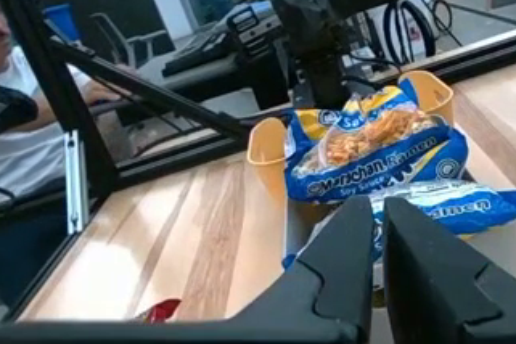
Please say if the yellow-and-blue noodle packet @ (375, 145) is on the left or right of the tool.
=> That's right.
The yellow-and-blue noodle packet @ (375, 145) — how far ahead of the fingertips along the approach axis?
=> I'd say 0.171 meters.
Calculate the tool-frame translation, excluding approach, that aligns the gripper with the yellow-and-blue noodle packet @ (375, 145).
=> The gripper should go 0.018 meters right and 0.053 meters down.
